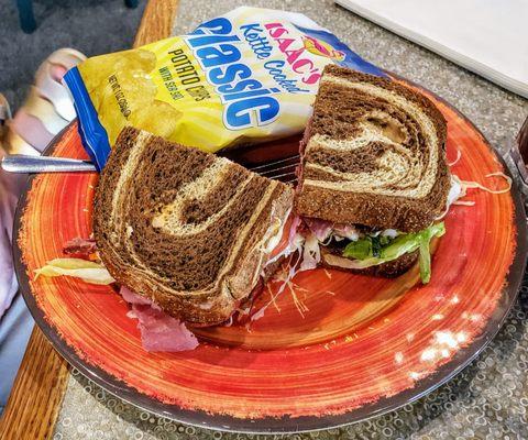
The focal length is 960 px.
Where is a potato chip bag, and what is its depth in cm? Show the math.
Location: (210, 81)
Edges: (76, 108), (371, 64)
Apparent size = √((371 − 76)² + (108 − 64)²) = 298 px
Physical size ≈ 18.0 cm
Depth = focal length × physical size ÷ apparent size = 960 × 18.0 ÷ 298 = 58.0 cm
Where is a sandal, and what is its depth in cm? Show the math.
Location: (43, 107)
Edges: (18, 153), (73, 50)
Apparent size = √((73 − 18)² + (153 − 50)²) = 117 px
Physical size ≈ 8.1 cm
Depth = focal length × physical size ÷ apparent size = 960 × 8.1 ÷ 117 = 66.5 cm
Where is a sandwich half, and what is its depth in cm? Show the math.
Location: (372, 175)
Edges: (365, 74), (378, 274)
Apparent size = √((378 − 365)² + (274 − 74)²) = 200 px
Physical size ≈ 11.2 cm
Depth = focal length × physical size ÷ apparent size = 960 × 11.2 ÷ 200 = 53.8 cm
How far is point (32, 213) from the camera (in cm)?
53.8
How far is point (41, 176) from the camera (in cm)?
55.7
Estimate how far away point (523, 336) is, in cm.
51.5
